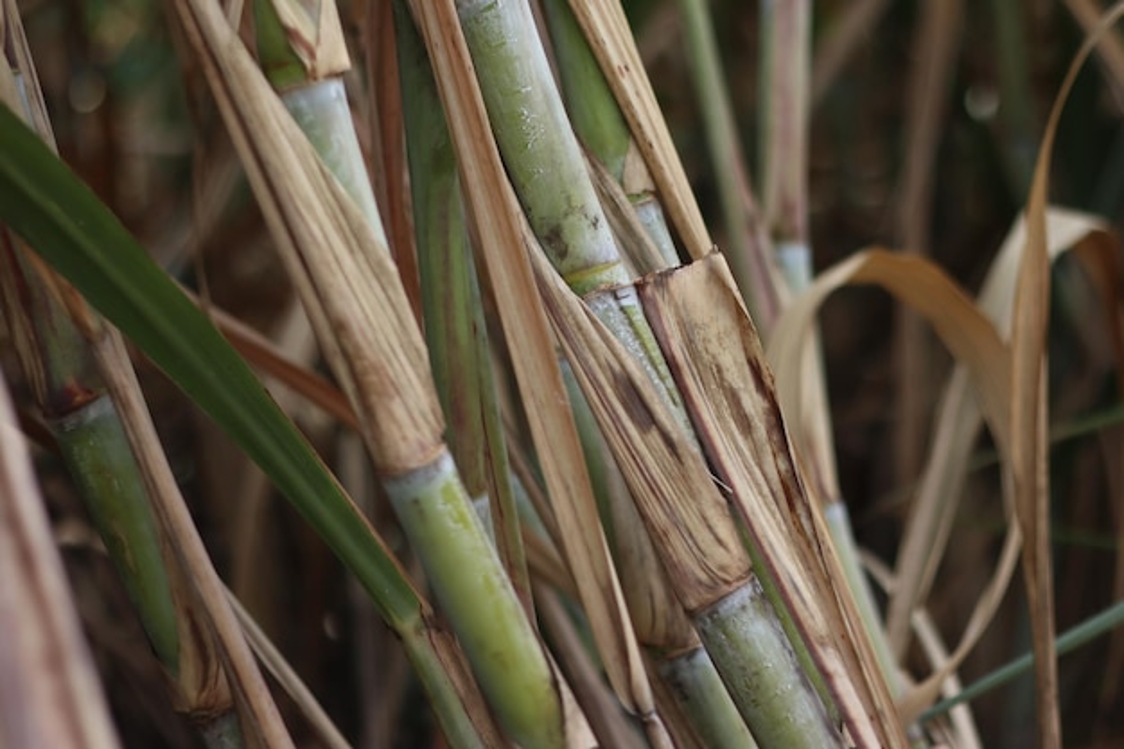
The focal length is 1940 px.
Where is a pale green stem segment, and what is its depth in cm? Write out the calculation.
Position in the image: (121, 514)
Opposite edges: (81, 406), (178, 669)
Span in pixels = √((178 - 81)² + (669 - 406)²) = 280 px
Actual span ≈ 10.6 cm
Depth = focal length × actual span / span in pixels = 1940 × 10.6 / 280 = 73.4 cm
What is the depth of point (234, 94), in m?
0.648
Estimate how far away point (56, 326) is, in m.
0.710
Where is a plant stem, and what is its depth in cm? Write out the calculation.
Position in the image: (763, 672)
Opposite edges: (722, 599), (808, 748)
Span in pixels = √((808 - 722)² + (748 - 599)²) = 172 px
Actual span ≈ 6.0 cm
Depth = focal length × actual span / span in pixels = 1940 × 6.0 / 172 = 67.7 cm
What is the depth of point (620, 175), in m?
0.705
